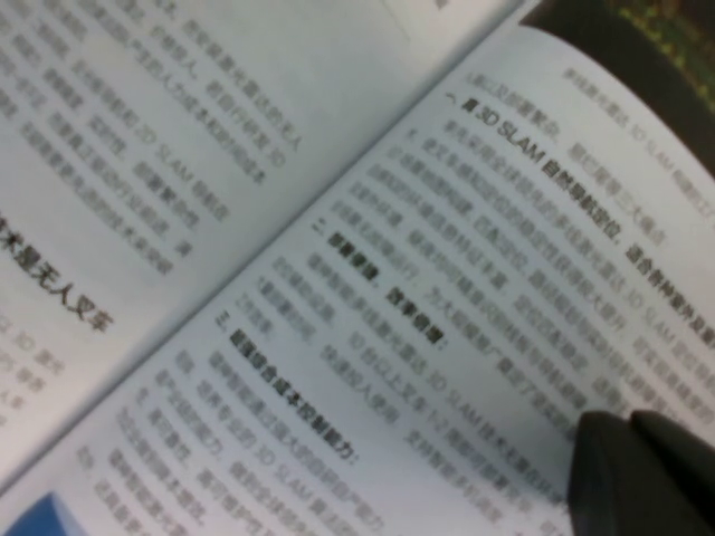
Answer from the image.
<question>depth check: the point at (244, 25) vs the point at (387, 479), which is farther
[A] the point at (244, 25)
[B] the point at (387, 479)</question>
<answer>[A]</answer>
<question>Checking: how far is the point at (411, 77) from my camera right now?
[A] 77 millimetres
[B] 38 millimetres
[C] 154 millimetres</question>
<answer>[C]</answer>
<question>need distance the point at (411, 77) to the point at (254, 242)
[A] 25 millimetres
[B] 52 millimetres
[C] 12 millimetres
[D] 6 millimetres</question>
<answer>[B]</answer>
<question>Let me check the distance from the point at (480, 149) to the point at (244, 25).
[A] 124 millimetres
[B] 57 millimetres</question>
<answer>[B]</answer>
